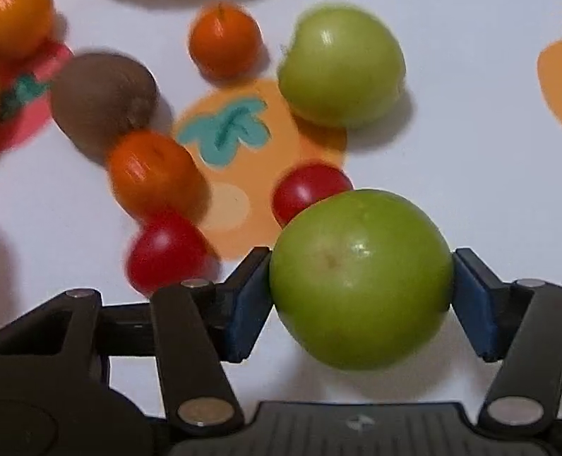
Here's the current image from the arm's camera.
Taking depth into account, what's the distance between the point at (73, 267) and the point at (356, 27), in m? ~0.164 m
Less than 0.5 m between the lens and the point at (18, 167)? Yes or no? yes
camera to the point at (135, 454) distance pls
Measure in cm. ~5.5 cm
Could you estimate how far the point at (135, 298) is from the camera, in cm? ~21.9 cm
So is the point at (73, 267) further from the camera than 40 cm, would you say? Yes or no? no
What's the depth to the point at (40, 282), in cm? ~22.7 cm
